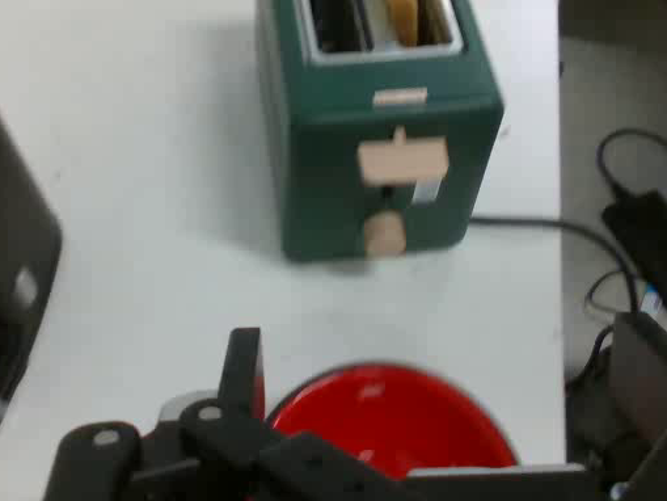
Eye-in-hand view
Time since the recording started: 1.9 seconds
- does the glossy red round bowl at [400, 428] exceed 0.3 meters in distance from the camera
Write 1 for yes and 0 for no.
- 1
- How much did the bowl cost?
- The photo can't tell us what the bowl cost.
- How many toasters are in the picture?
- Just one
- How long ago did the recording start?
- The recording started 1.9 seconds ago.
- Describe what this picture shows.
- A dark green toaster with something in its slot stands on a white table near a shiny red bowl, with black gripper parts in the foreground and cables off to the right.
